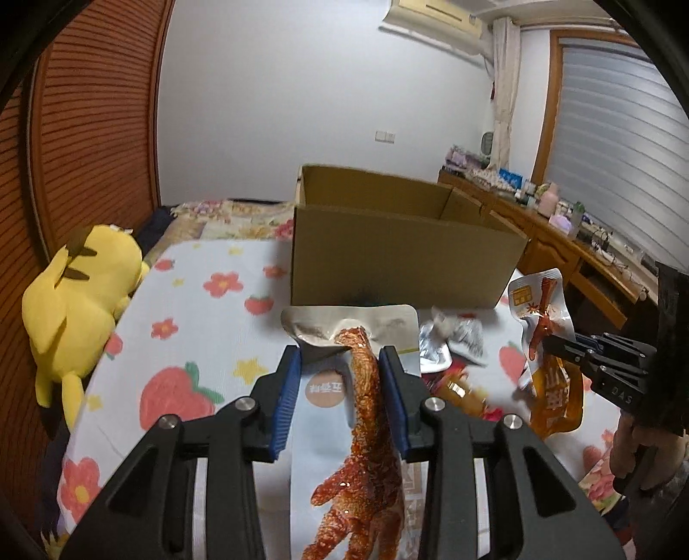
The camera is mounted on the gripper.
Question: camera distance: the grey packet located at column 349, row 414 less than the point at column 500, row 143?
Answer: Yes

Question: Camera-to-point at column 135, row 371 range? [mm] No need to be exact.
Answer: 187 millimeters

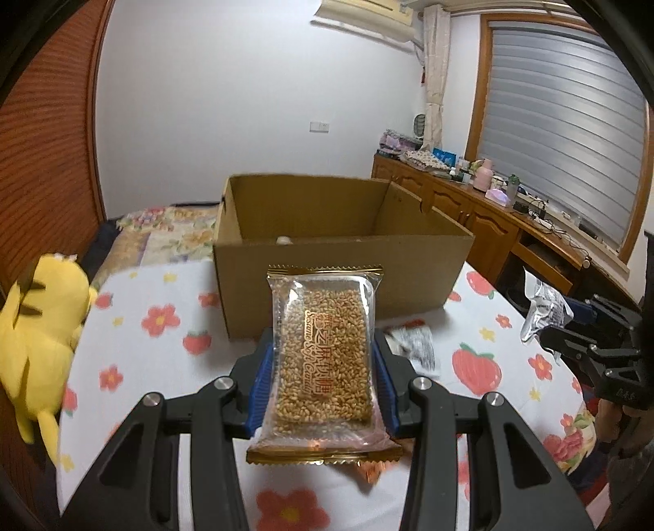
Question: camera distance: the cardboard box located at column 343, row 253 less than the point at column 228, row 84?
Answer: Yes

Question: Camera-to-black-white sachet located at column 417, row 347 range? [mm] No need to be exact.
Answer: 255 millimeters

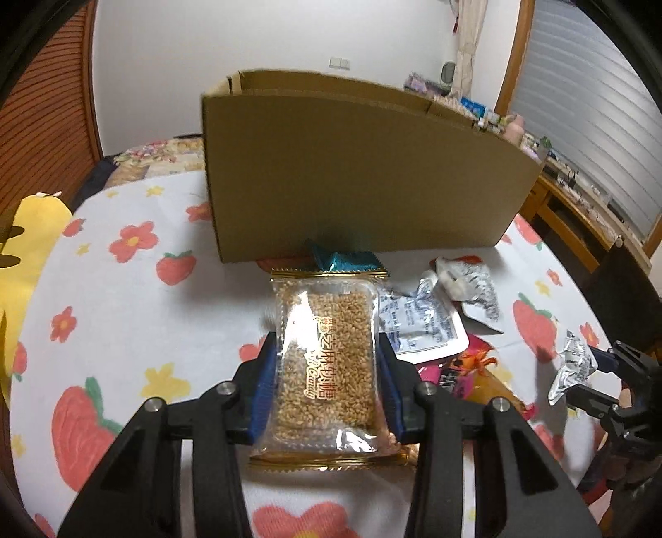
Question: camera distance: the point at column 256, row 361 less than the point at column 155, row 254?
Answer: Yes

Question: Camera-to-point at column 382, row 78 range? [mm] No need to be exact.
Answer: 1618 millimeters

